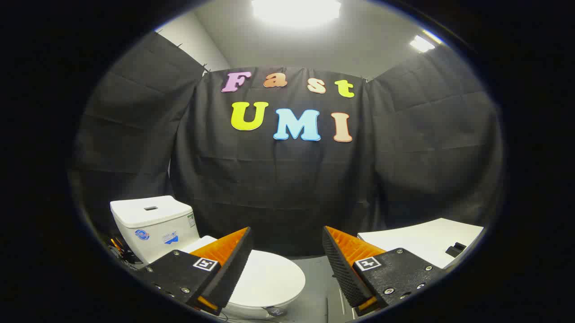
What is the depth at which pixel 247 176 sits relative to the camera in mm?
989

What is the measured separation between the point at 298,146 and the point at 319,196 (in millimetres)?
436

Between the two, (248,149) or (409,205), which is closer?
(409,205)

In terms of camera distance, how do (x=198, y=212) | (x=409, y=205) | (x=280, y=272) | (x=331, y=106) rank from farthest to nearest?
(x=331, y=106), (x=198, y=212), (x=409, y=205), (x=280, y=272)

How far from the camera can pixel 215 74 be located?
106.1 cm

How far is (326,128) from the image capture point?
1.074 meters

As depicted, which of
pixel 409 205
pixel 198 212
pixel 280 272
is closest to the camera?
pixel 280 272

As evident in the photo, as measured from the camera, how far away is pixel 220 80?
106.4 centimetres

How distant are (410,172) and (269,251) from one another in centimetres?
118.2

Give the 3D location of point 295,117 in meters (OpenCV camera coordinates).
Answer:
(0.023, -0.442, 1.075)

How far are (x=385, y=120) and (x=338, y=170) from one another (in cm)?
60.3

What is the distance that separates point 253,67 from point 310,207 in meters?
1.575

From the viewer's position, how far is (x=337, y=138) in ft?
3.497

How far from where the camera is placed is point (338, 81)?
1146mm

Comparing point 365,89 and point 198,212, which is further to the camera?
point 365,89

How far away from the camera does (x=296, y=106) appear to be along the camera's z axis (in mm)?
1089

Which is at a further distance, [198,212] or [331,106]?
[331,106]

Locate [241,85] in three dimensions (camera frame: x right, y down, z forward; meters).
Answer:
(-0.461, -0.851, 1.082)

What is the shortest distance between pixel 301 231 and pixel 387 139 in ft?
3.246

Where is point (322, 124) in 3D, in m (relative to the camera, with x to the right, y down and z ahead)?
(0.235, -0.384, 1.077)

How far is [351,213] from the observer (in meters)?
1.024

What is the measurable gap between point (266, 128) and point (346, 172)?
701 millimetres

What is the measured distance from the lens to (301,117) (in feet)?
3.529
